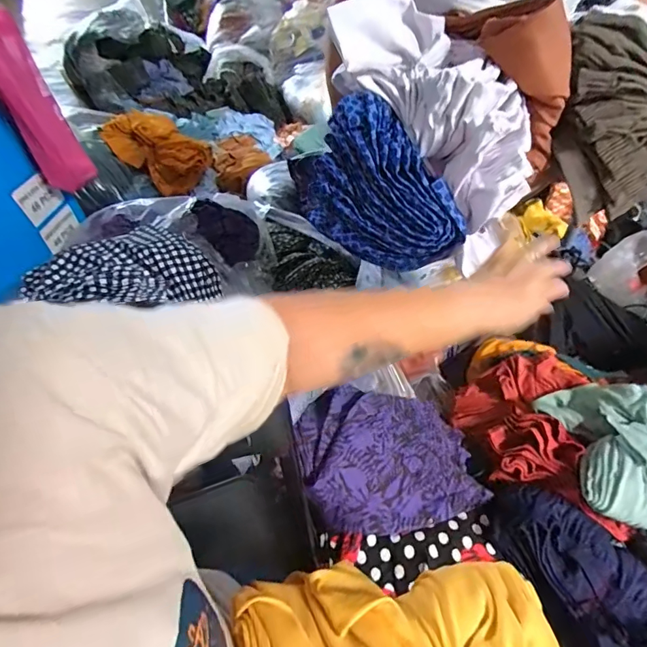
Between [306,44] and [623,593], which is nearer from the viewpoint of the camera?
[623,593]

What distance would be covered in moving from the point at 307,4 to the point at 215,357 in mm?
2635

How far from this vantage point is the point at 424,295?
15.80 inches

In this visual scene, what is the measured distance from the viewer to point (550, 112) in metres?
0.503

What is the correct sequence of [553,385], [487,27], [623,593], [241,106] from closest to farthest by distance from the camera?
[487,27] → [623,593] → [553,385] → [241,106]

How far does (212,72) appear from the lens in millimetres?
2522

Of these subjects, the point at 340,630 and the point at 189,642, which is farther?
the point at 340,630

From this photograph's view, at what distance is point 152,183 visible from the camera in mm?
1550

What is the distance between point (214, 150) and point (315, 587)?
5.568 feet

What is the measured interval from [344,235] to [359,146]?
12.3 centimetres

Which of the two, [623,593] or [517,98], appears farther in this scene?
[623,593]

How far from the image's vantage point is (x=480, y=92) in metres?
0.449

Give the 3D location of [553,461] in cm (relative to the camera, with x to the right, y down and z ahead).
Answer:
(46.6, 27.9, 86.3)

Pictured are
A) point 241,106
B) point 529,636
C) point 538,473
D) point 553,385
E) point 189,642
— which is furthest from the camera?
point 241,106

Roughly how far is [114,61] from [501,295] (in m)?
2.677

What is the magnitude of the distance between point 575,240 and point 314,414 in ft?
4.018

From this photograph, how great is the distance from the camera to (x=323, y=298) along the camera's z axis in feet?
1.239

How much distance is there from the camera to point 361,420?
0.788 meters

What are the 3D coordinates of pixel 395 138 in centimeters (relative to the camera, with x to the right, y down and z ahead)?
(8.3, -21.3, 48.7)

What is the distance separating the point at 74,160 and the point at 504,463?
128.6 centimetres

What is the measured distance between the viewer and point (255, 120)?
6.594ft

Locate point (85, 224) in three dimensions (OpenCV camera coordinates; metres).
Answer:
(-0.650, -0.274, 1.213)

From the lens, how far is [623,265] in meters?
1.337
